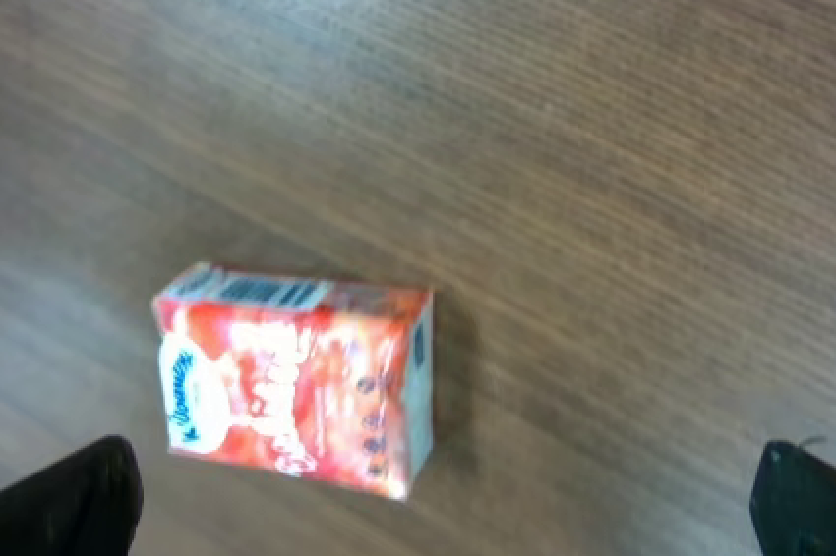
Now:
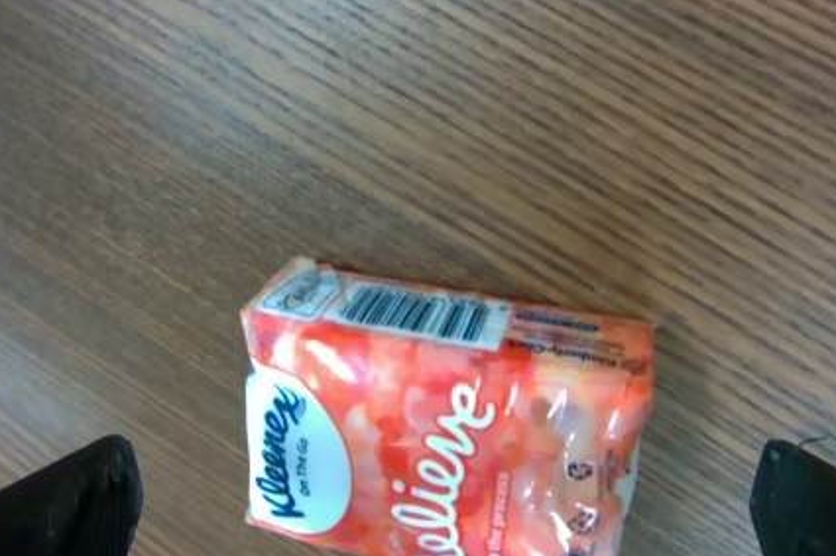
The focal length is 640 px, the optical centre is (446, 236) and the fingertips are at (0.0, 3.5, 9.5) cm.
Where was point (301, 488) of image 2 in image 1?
[197, 417]
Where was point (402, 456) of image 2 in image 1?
[255, 386]
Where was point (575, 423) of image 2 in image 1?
[357, 353]
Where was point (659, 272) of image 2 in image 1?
[434, 255]
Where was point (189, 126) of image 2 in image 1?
[121, 176]
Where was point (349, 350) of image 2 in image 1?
[219, 318]
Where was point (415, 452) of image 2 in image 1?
[262, 382]
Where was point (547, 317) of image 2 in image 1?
[354, 289]
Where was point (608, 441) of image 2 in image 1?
[381, 364]
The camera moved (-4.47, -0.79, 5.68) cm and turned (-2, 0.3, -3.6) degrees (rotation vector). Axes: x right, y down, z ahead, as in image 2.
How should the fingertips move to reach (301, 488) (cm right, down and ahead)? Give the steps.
Match in image 1: (197, 417)
Lens distortion: small
Corrected for the turn = (197, 417) rotated by (2, -0.3, 3.6) degrees = (185, 378)
Shift in x = 185 - 301 = -116 px
Pixels from centre = 185 - 446 = -261 px
Depth = (focal length * move right - pixels from centre * move ahead) / shift = (640 * (-4.47) - (-261) * 5.68) / (-116) = (-2860.8 - (-1482.48)) / (-116) = -1378.32 / (-116) = 11.9 cm
Right of the camera = (x - centre x) * depth / focal length = (301 - 446) * 11.9 / 640 = -2.7 cm
Down from the camera = (y - centre y) * depth / focal length = (488 - 236) * 11.9 / 640 = 4.7 cm
Offset = (right, down, depth) - fingertips = (-2.7, 4.7, 11.9) - (0.0, 3.5, 9.5) = (-2.7, 1.2, 2.4) cm
Would closing now pinch that exact spot? no
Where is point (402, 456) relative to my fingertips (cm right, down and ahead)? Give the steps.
Match in image 1: (255, 386)
Lens distortion: small
Corrected for the turn = (255, 386) rotated by (2, -0.3, 3.6) degrees = (244, 351)
Shift in x = 244 - 402 = -158 px
Pixels from centre = 244 - 446 = -202 px
Depth = (focal length * move right - pixels from centre * move ahead) / shift = (640 * (-4.47) - (-202) * 5.68) / (-158) = (-2860.8 - (-1147.36)) / (-158) = -1713.44 / (-158) = 10.8 cm
Right of the camera = (x - centre x) * depth / focal length = (402 - 446) * 10.8 / 640 = -0.7 cm
Down from the camera = (y - centre y) * depth / focal length = (456 - 236) * 10.8 / 640 = 3.7 cm
Offset = (right, down, depth) - fingertips = (-0.7, 3.7, 10.8) - (0.0, 3.5, 9.5) = (-0.7, 0.2, 1.3) cm
Would closing now pinch that exact spot? maybe
